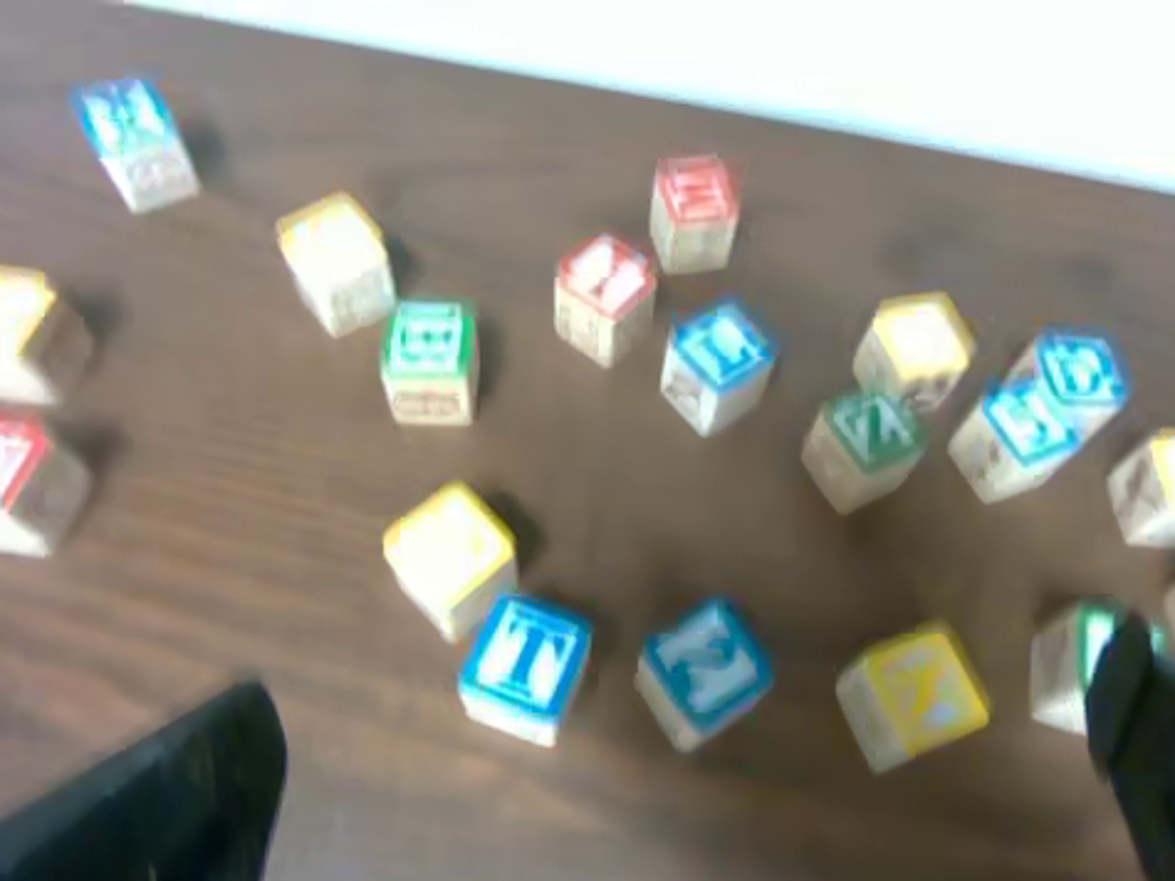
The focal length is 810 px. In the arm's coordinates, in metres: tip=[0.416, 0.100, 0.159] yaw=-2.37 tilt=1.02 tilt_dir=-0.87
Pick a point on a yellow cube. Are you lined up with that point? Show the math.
Yellow cube: at (911, 694)
Where the gripper would land, going straight down: (603, 874)
Gap right in the picture ≈ 0.088 m
Gap up in the picture ≈ 0.047 m
Picture right, in the arm's axes = (cos(yaw), sin(yaw)) = (cos(-2.37), sin(-2.37)) = (-0.717, -0.697)
Picture up, in the arm's axes = (-sin(yaw), cos(yaw)) = (0.697, -0.717)
Move = gap right × picture right + gap up × picture up = 0.088 × (-0.717, -0.697) + 0.047 × (0.697, -0.717) = (-0.030, -0.095) m
Target = tip + move = (0.416, 0.100) + (-0.030, -0.095) = (0.386, 0.005) m
Length of the move = √((-0.030)² + (-0.095)²) = 0.100 m
Lined up (within 0.02 m)? 0.100 ≥ 0.02, so no
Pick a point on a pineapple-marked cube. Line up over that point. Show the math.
Pineapple-marked cube: at (448, 543)
Where the gripper would land, going straight down: (603, 874)
Gap right in the picture ≈ -0.054 m
Gap up in the picture ≈ 0.086 m
Picture right, in the arm's axes = (cos(yaw), sin(yaw)) = (cos(-2.37), sin(-2.37)) = (-0.717, -0.697)
Picture up, in the arm's axes = (-sin(yaw), cos(yaw)) = (0.697, -0.717)
Move = gap right × picture right + gap up × picture up = -0.054 × (-0.717, -0.697) + 0.086 × (0.697, -0.717) = (0.099, -0.024) m
Target = tip + move = (0.416, 0.100) + (0.099, -0.024) = (0.515, 0.076) m
Length of the move = √(0.099² + (-0.024)²) = 0.102 m
Already lined up (within 0.02 m)? 0.102 ≥ 0.02, so no
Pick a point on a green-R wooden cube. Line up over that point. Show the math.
Green-R wooden cube: at (434, 337)
Where the gripper would land, going straight down: (603, 874)
Gap right in the picture ≈ -0.072 m
Gap up in the picture ≈ 0.164 m
Picture right, in the arm's axes = (cos(yaw), sin(yaw)) = (cos(-2.37), sin(-2.37)) = (-0.717, -0.697)
Picture up, in the arm's axes = (-sin(yaw), cos(yaw)) = (0.697, -0.717)
Move = gap right × picture right + gap up × picture up = -0.072 × (-0.717, -0.697) + 0.164 × (0.697, -0.717) = (0.166, -0.067) m
Target = tip + move = (0.416, 0.100) + (0.166, -0.067) = (0.582, 0.033) m
Length of the move = √(0.166² + (-0.067)²) = 0.179 m
Already lined up (within 0.02 m)? 0.179 ≥ 0.02, so no
